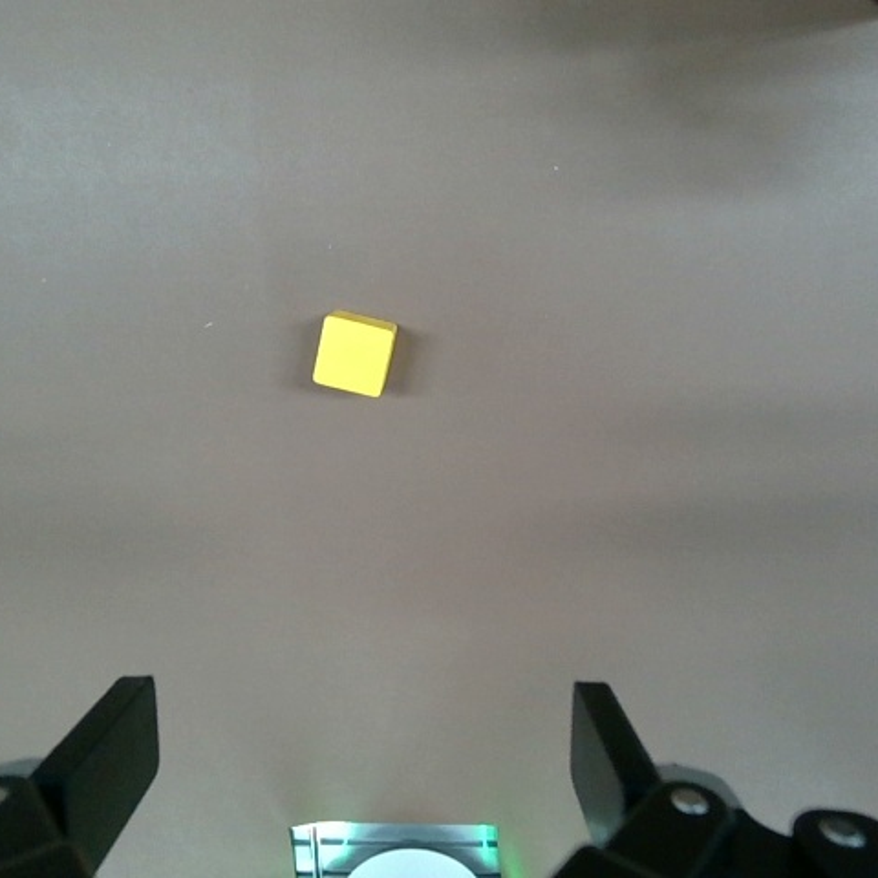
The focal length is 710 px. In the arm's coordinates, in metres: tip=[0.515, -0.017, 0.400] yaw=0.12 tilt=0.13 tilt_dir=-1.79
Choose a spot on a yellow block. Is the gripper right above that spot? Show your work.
Yellow block: at (353, 355)
Going straight down, the gripper lands at: (421, 393)
Error right in the image ≈ -0.047 m
Error up in the image ≈ 0.036 m
Image right, in the arm's axes = (cos(yaw), sin(yaw)) = (cos(0.12), sin(0.12)) = (0.993, 0.120)
Image up, in the arm's axes = (-sin(yaw), cos(yaw)) = (-0.120, 0.993)
Move = error right × image right + error up × image up = -0.047 × (0.993, 0.120) + 0.036 × (-0.120, 0.993) = (-0.051, 0.030) m
Goal = tip + move = (0.515, -0.017) + (-0.051, 0.030) = (0.464, 0.013) m
Distance to move = √((-0.051)² + 0.030²) = 0.059 m
Lined up (within 0.02 m)? 0.059 ≥ 0.02, so no
